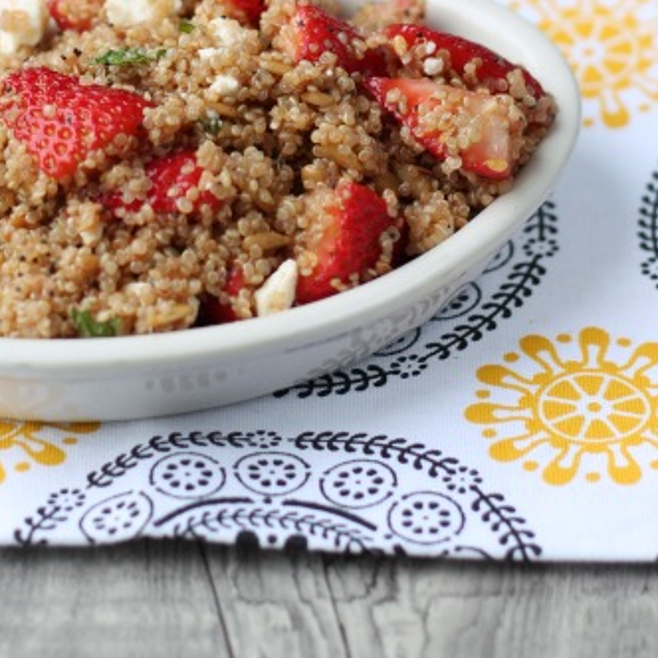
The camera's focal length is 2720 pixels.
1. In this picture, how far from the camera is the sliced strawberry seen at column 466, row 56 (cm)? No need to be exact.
59 centimetres.
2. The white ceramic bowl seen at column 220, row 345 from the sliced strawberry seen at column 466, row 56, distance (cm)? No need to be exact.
9 centimetres.
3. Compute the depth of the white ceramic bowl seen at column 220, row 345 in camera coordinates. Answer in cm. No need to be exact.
54 centimetres.
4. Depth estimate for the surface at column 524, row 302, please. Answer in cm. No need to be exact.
60 centimetres.
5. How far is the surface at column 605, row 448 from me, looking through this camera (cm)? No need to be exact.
56 centimetres.
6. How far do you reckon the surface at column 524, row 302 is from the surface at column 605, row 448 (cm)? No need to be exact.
5 centimetres.
